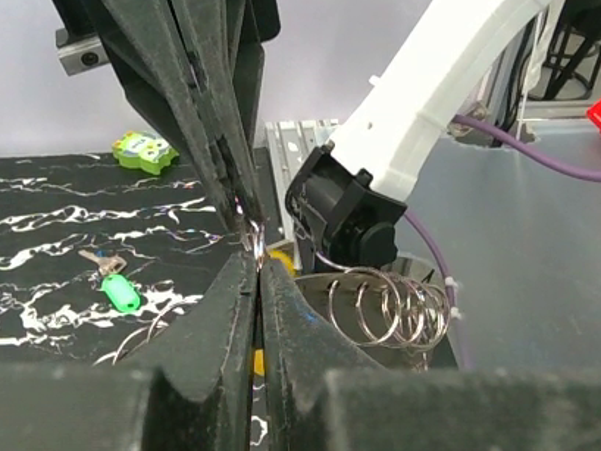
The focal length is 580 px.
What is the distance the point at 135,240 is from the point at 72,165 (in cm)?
16.2

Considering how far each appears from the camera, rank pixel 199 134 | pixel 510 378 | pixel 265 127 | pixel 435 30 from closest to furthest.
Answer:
pixel 510 378, pixel 199 134, pixel 435 30, pixel 265 127

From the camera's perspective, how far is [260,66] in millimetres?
196

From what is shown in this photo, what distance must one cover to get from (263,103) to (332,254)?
334 millimetres

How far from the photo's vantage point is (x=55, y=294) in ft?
1.733

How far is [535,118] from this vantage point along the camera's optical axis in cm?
81.1

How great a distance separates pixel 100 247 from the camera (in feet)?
1.898

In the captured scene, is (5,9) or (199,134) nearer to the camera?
(199,134)

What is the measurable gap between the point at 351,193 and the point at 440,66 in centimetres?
11.0

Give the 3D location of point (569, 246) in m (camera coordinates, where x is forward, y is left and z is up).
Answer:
(0.624, -0.283, -0.021)

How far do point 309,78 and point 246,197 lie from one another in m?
0.587

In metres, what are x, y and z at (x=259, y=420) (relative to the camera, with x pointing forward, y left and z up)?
(0.450, 0.032, -0.151)

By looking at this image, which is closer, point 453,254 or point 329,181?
point 329,181

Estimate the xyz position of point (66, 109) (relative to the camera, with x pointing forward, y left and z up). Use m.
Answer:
(0.681, 0.286, 0.142)

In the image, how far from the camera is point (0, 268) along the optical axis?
21.54 inches

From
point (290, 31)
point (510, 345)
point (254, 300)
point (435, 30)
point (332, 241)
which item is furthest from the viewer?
point (290, 31)

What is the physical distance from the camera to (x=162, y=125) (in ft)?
0.607

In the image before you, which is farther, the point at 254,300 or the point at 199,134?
the point at 199,134

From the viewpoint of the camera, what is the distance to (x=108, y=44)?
6.85 inches

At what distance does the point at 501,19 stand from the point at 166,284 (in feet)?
1.194

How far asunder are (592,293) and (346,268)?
0.270 m

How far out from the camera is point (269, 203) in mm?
651

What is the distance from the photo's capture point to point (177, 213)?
623 mm
